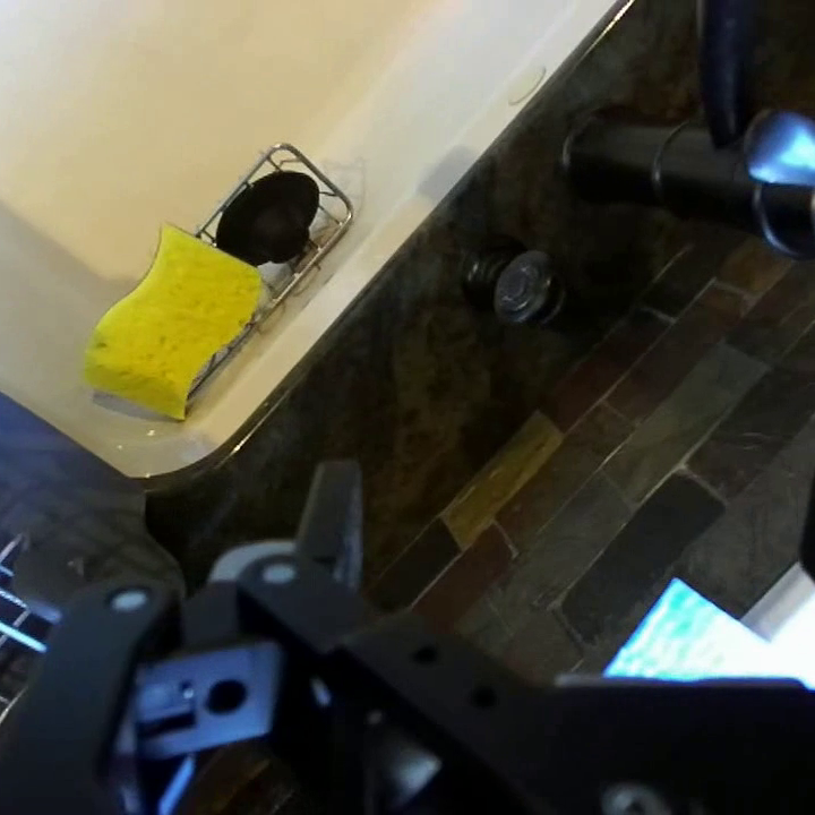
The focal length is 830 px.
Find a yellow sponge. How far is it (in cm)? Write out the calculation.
Position in the image: (178, 318)
Endpoints: (123, 397), (221, 251)
Size in pixels = √((221 - 123)² + (397 - 251)²) = 176 px
True size ≈ 11.5 cm
Depth = focal length · true size / size in pixels = 830 · 11.5 / 176 = 54.2 cm
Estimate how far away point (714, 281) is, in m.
0.504
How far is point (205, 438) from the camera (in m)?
0.534
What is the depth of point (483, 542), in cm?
51.6
